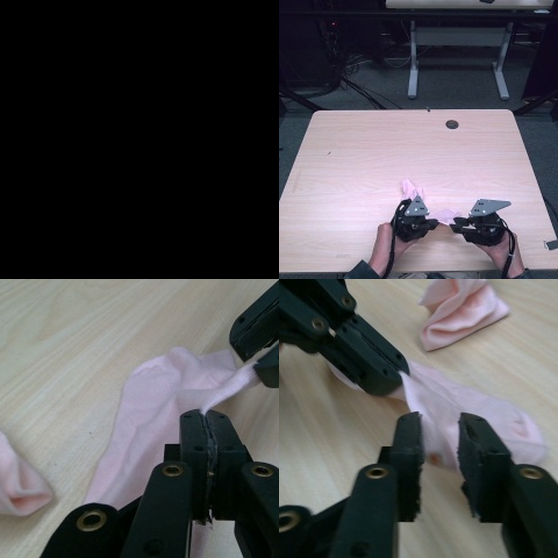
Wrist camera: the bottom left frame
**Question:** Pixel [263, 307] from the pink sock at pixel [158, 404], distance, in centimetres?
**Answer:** Estimated: 8 centimetres.

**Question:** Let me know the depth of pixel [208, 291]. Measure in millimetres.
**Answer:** It's 233 millimetres away.

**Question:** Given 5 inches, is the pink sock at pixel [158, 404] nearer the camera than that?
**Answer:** no

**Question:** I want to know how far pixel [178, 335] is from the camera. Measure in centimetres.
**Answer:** Maybe 20 centimetres.

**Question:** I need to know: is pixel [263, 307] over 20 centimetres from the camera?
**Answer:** no

